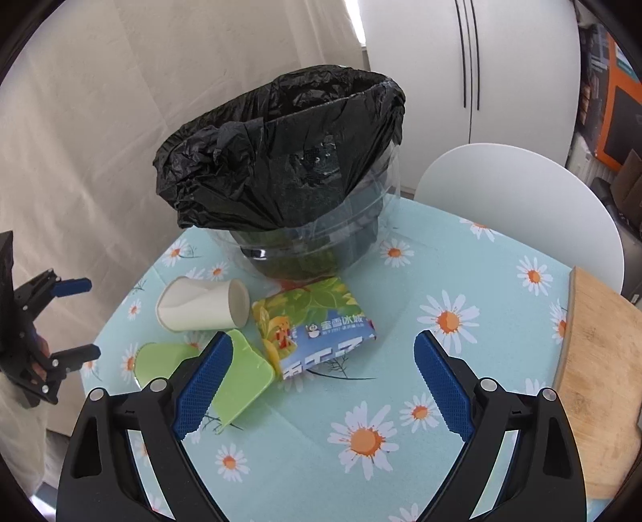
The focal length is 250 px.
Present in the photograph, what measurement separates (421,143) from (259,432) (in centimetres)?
133.1

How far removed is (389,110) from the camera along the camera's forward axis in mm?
142

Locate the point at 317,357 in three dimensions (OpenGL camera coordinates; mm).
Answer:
(-2, -72, -185)

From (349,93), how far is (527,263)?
11.83 inches

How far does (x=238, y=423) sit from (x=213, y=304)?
4.83 inches

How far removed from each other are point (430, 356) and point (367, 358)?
130mm

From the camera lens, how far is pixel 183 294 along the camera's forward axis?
0.776 feet

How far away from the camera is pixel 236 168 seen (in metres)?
0.13

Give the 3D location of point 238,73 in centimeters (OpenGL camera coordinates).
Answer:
(-23.2, 55.3, -51.9)

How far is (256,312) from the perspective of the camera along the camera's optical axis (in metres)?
0.24

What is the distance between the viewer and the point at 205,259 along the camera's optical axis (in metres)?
0.35

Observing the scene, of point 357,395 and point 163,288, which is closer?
point 357,395

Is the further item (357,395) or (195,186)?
(357,395)

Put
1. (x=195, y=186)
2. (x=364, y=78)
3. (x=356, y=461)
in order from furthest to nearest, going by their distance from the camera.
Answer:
(x=364, y=78)
(x=356, y=461)
(x=195, y=186)

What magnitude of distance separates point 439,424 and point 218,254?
0.35 metres

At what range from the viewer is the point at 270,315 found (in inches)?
9.15

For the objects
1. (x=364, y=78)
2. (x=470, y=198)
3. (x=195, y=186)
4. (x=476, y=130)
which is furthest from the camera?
(x=476, y=130)

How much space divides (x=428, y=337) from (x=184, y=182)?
0.510 ft

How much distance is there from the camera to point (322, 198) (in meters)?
0.17

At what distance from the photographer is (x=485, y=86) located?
0.64 m

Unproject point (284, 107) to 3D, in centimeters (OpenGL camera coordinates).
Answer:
(-5.0, 22.6, -29.6)

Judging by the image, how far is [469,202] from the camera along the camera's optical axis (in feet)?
1.06
